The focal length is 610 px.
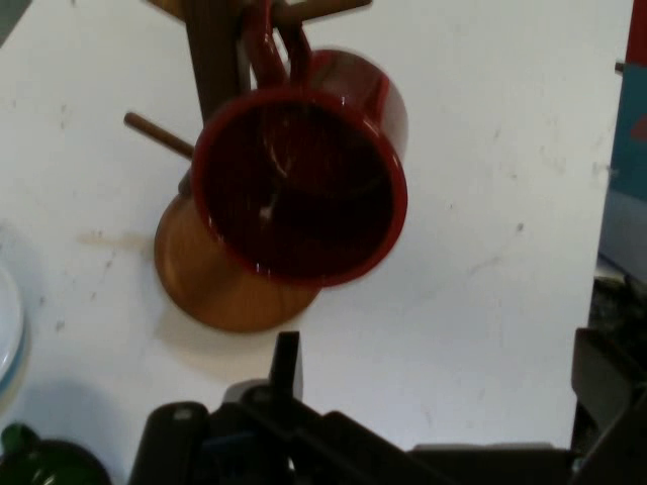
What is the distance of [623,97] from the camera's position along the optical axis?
101.9 centimetres

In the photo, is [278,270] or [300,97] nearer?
[300,97]

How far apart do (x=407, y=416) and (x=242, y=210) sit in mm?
247

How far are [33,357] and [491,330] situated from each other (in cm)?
36.9

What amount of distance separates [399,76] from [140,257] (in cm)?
30.7

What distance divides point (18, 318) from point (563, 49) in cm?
56.6

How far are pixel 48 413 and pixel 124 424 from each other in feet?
0.194

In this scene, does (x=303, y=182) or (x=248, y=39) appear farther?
(x=303, y=182)

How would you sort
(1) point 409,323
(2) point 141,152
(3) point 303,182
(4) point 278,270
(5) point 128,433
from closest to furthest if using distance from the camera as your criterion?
(4) point 278,270 < (3) point 303,182 < (5) point 128,433 < (1) point 409,323 < (2) point 141,152

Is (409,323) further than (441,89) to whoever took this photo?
No

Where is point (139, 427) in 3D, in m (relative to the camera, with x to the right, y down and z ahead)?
(-0.141, 0.142, 0.468)

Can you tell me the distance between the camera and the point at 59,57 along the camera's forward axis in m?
0.601

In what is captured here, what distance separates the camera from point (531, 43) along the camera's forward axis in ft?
2.083

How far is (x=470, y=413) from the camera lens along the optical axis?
0.483 meters

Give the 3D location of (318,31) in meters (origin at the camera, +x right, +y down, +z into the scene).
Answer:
(-0.005, -0.216, 0.630)

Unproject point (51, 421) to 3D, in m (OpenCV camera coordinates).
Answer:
(-0.206, 0.136, 0.467)

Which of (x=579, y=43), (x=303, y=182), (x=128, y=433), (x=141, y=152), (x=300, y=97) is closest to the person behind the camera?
(x=300, y=97)

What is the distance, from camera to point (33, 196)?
1.777 ft

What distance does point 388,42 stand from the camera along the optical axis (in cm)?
62.8

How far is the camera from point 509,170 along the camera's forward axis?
574 millimetres

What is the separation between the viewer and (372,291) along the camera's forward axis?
0.521 meters

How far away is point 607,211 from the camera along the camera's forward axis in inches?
49.61

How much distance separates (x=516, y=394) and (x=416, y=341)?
8.8 cm
